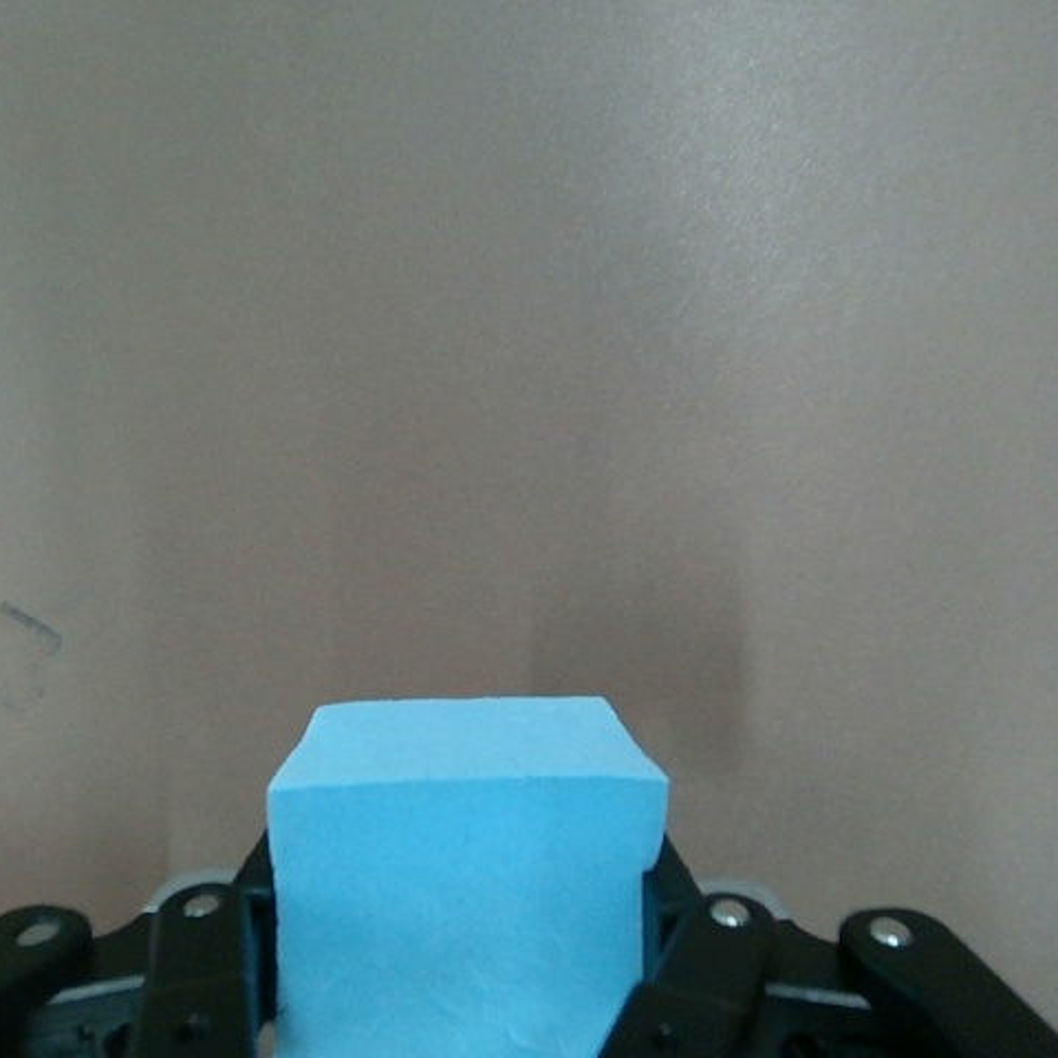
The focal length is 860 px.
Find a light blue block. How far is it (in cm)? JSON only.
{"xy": [461, 847], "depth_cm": 12.2}
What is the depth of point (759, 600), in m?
0.198
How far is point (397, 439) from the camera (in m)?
0.212
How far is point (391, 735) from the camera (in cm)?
14.1
